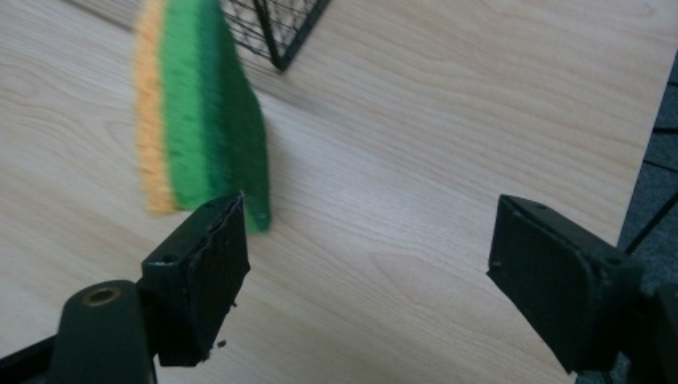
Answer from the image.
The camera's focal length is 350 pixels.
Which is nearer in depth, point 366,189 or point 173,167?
Point 173,167 is nearer.
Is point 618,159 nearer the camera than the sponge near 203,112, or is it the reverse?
Going with the sponge near 203,112.
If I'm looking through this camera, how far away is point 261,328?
The depth is 7.3 inches.
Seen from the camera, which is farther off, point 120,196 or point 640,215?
Point 640,215 is further.
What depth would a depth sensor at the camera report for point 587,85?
Roughly 8.4 inches from the viewpoint.
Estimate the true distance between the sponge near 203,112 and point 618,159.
The distance is about 9.0 inches.
